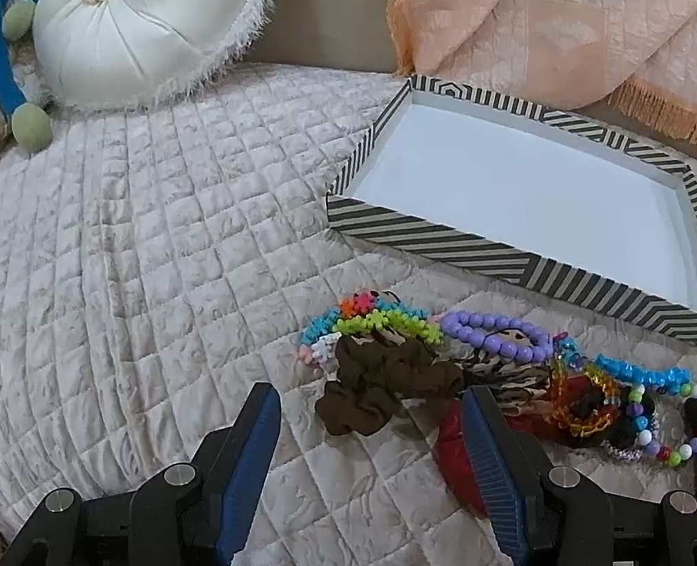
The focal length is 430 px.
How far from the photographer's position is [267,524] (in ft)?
0.629

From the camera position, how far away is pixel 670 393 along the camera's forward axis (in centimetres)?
21.4

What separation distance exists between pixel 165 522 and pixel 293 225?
27.8 cm

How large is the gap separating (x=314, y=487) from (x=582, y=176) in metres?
0.367

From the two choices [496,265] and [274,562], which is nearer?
[274,562]

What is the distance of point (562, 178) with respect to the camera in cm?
36.3

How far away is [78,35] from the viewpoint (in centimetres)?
39.4

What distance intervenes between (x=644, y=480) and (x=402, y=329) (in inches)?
7.06

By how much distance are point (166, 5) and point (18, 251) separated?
31.1cm

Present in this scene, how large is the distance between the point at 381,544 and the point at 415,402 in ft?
0.269

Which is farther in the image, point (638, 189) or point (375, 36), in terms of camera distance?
point (375, 36)

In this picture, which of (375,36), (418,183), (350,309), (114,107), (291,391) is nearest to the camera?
(291,391)

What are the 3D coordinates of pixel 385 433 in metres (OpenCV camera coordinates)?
(0.019, 0.081, 0.219)

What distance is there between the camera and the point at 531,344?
0.232 meters

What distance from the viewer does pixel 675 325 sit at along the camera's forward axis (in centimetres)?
24.2

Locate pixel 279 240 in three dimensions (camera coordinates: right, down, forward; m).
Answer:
(-0.052, -0.032, 0.314)

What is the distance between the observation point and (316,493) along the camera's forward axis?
200 mm

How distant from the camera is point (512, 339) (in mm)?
226

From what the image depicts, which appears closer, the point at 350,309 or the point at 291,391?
the point at 291,391

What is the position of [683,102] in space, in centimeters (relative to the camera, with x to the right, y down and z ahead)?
(40.9, -22.9, 36.8)

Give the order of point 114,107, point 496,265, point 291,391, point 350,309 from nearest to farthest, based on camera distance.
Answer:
1. point 291,391
2. point 350,309
3. point 496,265
4. point 114,107

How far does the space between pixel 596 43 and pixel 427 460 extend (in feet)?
1.553

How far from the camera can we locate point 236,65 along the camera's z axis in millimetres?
551
